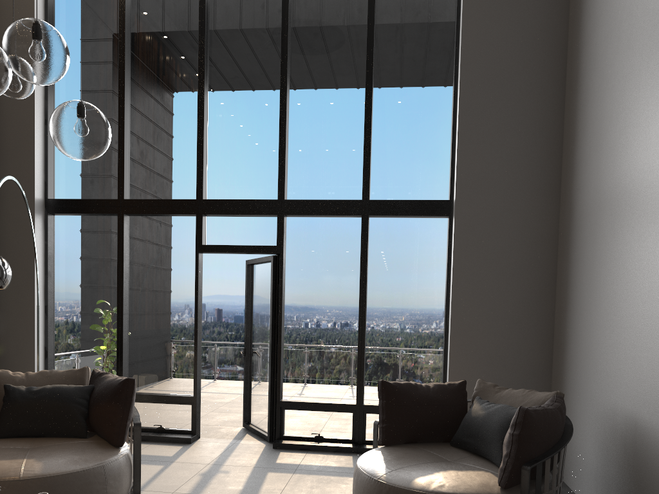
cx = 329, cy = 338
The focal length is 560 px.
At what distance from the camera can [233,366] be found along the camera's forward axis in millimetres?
10709

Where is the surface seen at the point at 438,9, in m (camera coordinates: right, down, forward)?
(1.07, -3.22, 5.52)

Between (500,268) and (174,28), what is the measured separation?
415 cm

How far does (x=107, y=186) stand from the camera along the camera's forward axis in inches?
237

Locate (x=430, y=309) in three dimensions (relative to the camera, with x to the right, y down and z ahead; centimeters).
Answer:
(101, -30, 568)

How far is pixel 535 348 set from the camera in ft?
17.4

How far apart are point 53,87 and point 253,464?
4.55m

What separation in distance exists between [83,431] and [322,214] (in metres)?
3.00

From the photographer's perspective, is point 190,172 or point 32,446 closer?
point 32,446

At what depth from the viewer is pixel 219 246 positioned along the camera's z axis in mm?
5798

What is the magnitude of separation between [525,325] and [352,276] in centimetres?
174

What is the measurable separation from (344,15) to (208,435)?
4580 millimetres

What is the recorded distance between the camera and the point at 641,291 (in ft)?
11.2

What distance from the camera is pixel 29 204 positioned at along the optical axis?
19.2 feet

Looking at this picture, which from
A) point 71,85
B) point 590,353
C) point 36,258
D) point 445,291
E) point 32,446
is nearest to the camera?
point 32,446

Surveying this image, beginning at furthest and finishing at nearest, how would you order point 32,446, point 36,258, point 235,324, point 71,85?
point 235,324 → point 71,85 → point 36,258 → point 32,446

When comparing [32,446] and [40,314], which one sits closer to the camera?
[32,446]

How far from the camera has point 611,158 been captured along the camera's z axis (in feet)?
13.0

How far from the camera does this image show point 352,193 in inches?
225

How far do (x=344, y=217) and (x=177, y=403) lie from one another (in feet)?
8.59

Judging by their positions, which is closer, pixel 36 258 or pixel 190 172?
pixel 36 258

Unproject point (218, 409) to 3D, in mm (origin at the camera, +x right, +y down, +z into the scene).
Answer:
(-1531, 976, 7768)

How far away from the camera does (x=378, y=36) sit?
5.60 m
